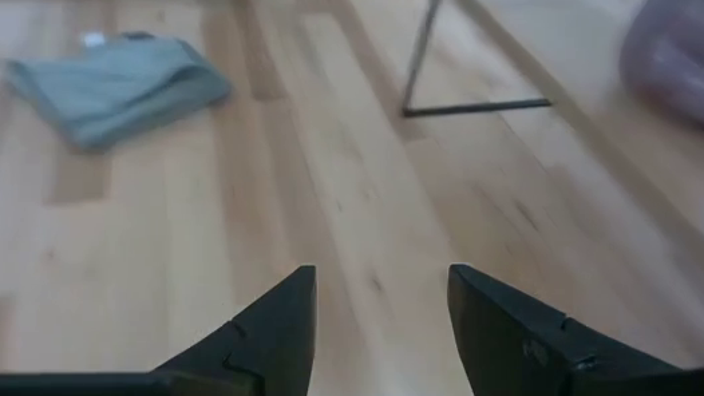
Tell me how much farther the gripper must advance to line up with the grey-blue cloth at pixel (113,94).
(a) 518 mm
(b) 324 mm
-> (b)
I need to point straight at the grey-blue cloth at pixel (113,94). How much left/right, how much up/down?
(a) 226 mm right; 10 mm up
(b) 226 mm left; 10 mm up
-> (b)
